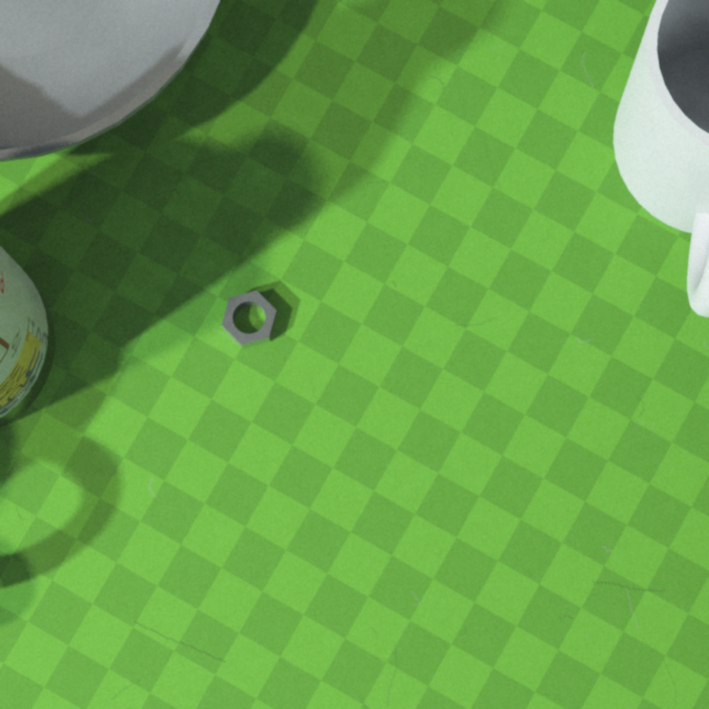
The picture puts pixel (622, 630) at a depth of 679 mm.
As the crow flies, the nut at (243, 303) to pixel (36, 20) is 120 mm.
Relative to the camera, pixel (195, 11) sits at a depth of 686 mm.
